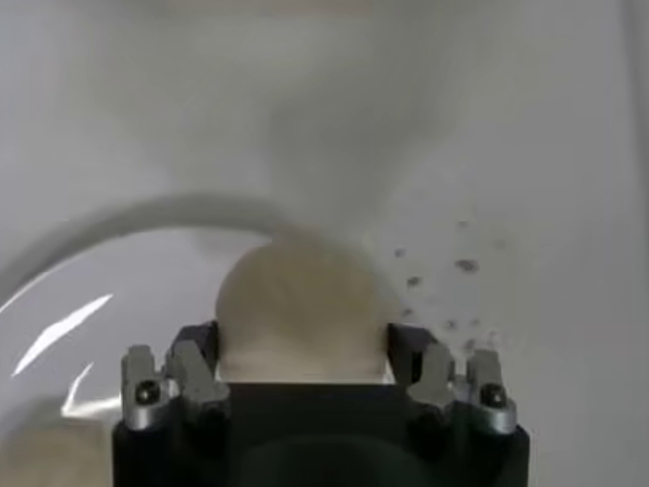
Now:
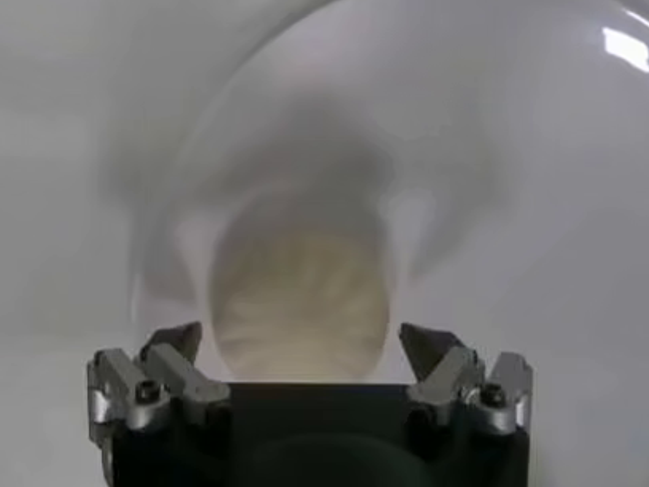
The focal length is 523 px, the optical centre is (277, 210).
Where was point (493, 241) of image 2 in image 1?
hidden
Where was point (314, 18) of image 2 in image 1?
[45, 286]
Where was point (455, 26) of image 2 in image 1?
[151, 283]
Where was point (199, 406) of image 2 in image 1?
on the gripper
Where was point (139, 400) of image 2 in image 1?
on the gripper
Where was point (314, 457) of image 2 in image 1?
on the gripper
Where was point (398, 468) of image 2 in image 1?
on the gripper
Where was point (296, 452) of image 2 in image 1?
on the gripper
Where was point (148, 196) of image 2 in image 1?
out of view
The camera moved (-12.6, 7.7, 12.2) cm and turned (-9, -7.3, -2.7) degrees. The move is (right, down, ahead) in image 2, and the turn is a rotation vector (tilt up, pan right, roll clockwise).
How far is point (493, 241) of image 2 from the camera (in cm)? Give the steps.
In image 1: hidden, so can't triangulate
Depth by eye: about 25.5 cm
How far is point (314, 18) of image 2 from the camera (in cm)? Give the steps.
In image 1: (45, 286)
Lens distortion: small
With the camera's turn undone = (45, 286) rotated by (9, 7.3, 2.7) degrees = (121, 193)
Disparity in x = 121 - 314 = -193 px
Pixels from centre = 121 - 277 = -156 px
Depth = (focal length * move right - pixels from centre * move ahead) / disparity = (523 * (-12.6) - (-156) * 12.2) / (-193) = (-6589.8 - (-1903.2)) / (-193) = -4686.6 / (-193) = 24.3 cm
